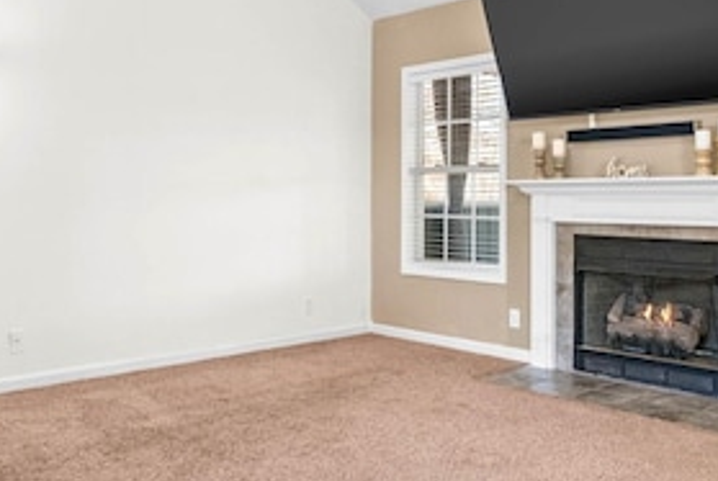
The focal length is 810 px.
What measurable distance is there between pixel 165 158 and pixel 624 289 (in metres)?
3.00

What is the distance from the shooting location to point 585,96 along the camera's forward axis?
4866 mm

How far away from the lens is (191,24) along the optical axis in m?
5.25

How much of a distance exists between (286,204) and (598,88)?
7.61ft

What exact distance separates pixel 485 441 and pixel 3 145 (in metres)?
3.03

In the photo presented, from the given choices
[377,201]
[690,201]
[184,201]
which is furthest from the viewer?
[377,201]

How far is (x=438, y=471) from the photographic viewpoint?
3300 millimetres

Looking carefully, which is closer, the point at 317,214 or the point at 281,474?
the point at 281,474

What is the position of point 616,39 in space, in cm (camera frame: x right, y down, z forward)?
(147, -115, 455)

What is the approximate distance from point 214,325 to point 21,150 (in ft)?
5.62

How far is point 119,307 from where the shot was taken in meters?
4.99

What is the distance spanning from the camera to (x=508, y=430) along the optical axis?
3.87 meters

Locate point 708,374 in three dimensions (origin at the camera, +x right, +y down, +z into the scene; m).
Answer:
(1.93, 0.73, 4.54)

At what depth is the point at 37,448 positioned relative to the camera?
358cm

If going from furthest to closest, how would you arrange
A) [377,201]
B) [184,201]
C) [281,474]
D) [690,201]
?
[377,201] > [184,201] > [690,201] > [281,474]

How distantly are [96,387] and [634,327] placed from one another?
3.18m

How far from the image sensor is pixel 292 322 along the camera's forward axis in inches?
233

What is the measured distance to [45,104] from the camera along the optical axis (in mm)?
4606

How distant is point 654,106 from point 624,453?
2.11m

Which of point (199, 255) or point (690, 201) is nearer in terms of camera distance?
point (690, 201)

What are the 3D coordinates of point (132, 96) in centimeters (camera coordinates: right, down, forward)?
(-142, -91, 499)

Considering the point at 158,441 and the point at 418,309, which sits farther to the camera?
the point at 418,309

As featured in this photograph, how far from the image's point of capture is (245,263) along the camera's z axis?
561 centimetres
